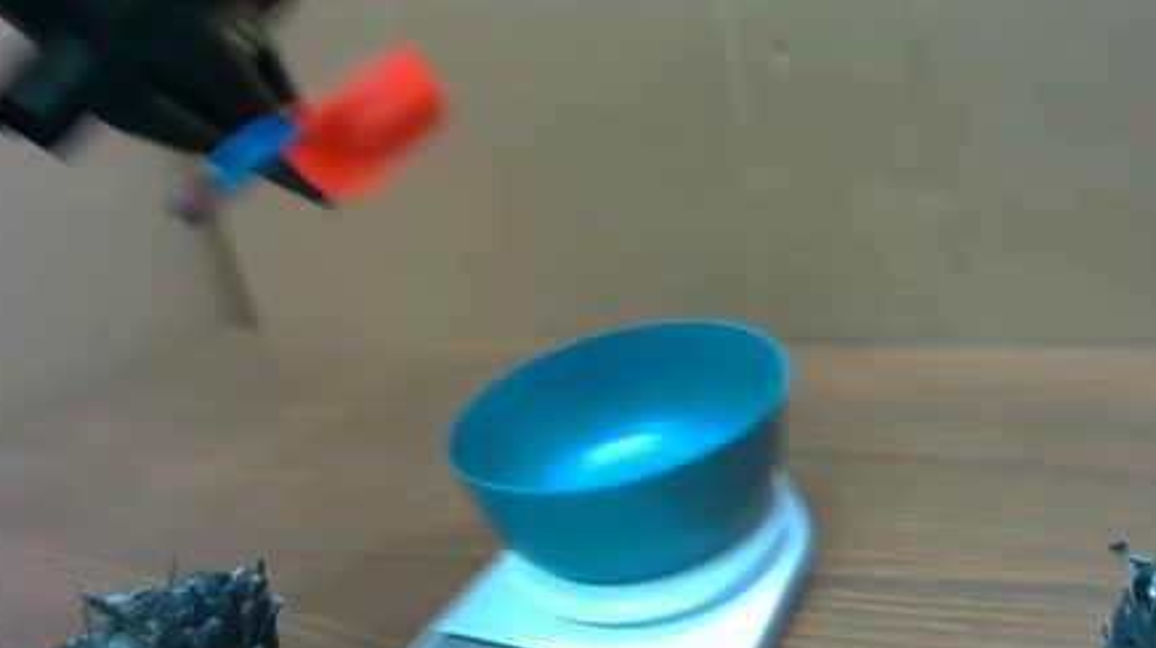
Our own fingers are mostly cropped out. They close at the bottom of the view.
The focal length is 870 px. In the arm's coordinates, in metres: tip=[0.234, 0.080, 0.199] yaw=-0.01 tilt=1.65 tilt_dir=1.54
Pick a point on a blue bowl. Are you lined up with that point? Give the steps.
Blue bowl: pixel (617, 439)
Going straight down, the gripper lands: below the image
Error right in the image ≈ -0.077 m
Error up in the image ≈ 0.350 m
Image right, in the arm's axes = (cos(yaw), sin(yaw)) = (cos(-0.01), sin(-0.01)) = (1.000, -0.010)
Image up, in the arm's axes = (-sin(yaw), cos(yaw)) = (0.010, 1.000)
Move = error right × image right + error up × image up = -0.077 × (1.000, -0.010) + 0.350 × (0.010, 1.000) = (-0.073, 0.351) m
New position = tip + move = (0.234, 0.080) + (-0.073, 0.351) = (0.161, 0.431) m
Distance to move = √((-0.073)² + 0.351²) = 0.359 m
Lined up (within 0.02 m)? 0.359 ≥ 0.02, so no
